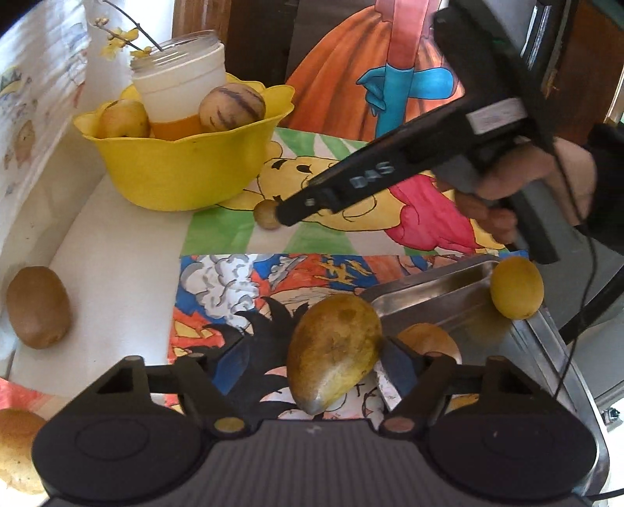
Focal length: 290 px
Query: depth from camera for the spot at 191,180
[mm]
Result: Approximately 207 mm.
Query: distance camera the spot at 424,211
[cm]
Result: Approximately 33.8 cm.
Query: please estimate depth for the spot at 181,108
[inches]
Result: Approximately 7.2 in.
